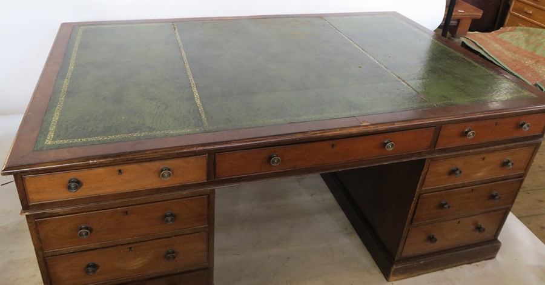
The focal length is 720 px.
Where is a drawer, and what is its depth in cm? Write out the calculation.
Pixel: (319, 153)
Opposite edges: (215, 166), (430, 139)
Size in pixels = sqrt((430 - 215)^2 + (166 - 139)^2) = 217 px
Actual size: about 63.0 cm
Distance from the camera = focal length * actual size / size in pixels = 720 * 63.0 / 217 = 209.0 cm
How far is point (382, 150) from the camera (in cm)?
215.6
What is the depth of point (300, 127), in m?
2.040
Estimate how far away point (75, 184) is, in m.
1.895
